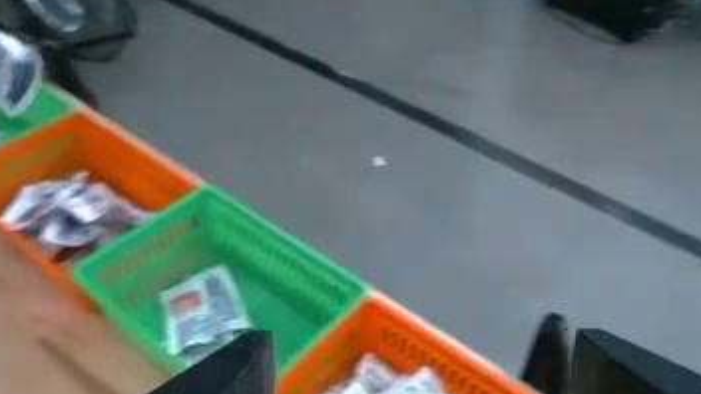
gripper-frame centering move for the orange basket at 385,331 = left by 0.3 centimeters and down by 13.1 centimeters
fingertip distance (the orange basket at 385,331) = 28.1 centimeters
